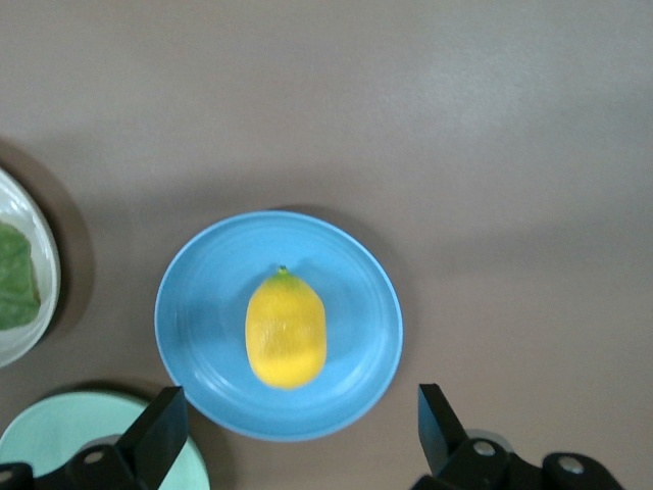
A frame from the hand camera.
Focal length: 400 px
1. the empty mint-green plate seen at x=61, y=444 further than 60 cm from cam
No.
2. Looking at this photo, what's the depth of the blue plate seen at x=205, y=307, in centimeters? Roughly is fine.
33 cm.
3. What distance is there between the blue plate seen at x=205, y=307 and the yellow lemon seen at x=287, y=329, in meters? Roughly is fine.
0.09 m.
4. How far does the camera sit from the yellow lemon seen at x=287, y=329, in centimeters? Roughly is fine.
28 cm.
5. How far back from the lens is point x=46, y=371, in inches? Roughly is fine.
14 in.
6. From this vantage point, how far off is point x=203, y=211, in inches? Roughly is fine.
13 in.
